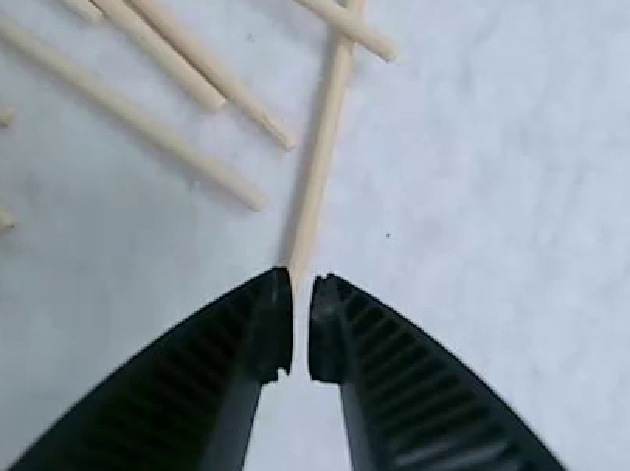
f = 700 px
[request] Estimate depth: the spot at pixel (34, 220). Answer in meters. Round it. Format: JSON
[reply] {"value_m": 0.18}
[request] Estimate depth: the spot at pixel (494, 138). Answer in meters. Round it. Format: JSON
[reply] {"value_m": 0.20}
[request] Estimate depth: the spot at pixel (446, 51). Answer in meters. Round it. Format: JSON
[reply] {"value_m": 0.20}
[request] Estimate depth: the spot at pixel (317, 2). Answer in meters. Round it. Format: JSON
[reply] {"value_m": 0.19}
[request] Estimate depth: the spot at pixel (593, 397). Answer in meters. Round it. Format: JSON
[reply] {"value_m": 0.19}
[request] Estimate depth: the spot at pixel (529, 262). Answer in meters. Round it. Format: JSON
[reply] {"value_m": 0.19}
